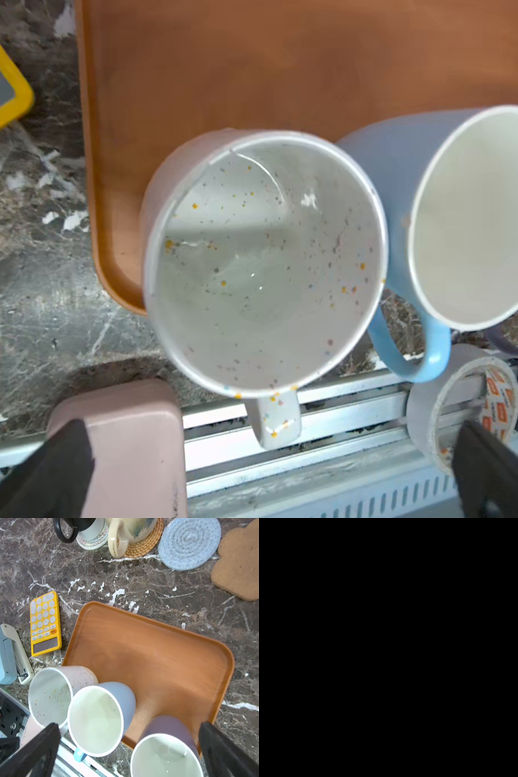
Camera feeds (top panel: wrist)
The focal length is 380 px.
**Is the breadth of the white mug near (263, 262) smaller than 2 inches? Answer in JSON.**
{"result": false}

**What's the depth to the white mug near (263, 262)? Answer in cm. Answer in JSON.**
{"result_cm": 21.1}

